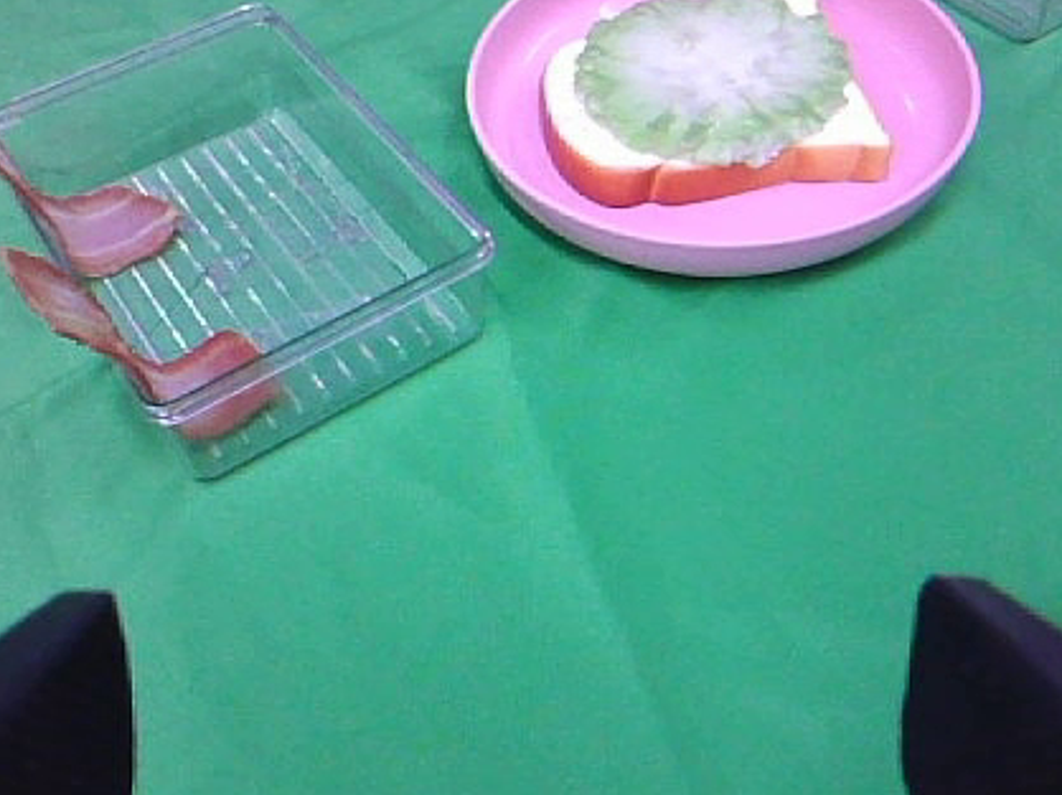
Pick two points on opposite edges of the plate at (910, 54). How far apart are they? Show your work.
True size ≈ 20.7 cm
Edges: (468, 102), (979, 102)
Apparent size = 979 - 468 = 511 px
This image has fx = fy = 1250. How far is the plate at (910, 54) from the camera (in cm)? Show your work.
Depth = focal length × true size / apparent size = 1250 × 20.7 / 511 = 50.6 cm
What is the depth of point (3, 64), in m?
0.611
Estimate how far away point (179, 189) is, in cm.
54.5
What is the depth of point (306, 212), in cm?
52.9
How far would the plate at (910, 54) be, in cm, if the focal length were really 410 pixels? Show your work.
Depth = focal length × true size / apparent size = 410 × 20.7 / 511 = 16.6 cm
